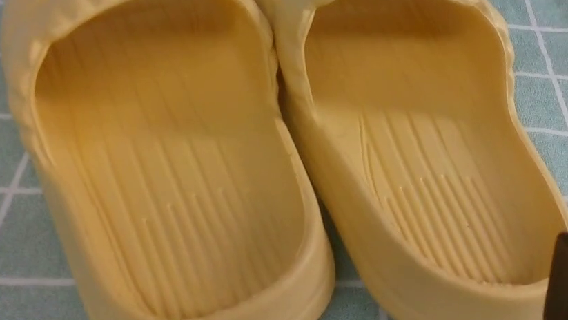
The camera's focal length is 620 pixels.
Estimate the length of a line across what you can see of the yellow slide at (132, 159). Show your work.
True size: about 8.7 cm
Edges: (43, 184), (281, 119)
Size in pixels = sqrt((281 - 43)^2 + (184 - 119)^2) = 247 px
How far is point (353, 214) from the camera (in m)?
0.22
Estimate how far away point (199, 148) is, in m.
0.25
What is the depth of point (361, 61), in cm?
29.0
